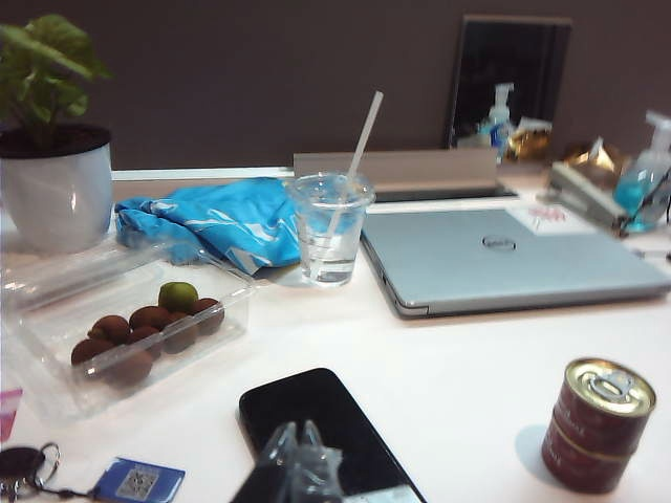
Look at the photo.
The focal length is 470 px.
my fingertips and the black phone at (x=319, y=418), less than 380 mm apart? Yes.
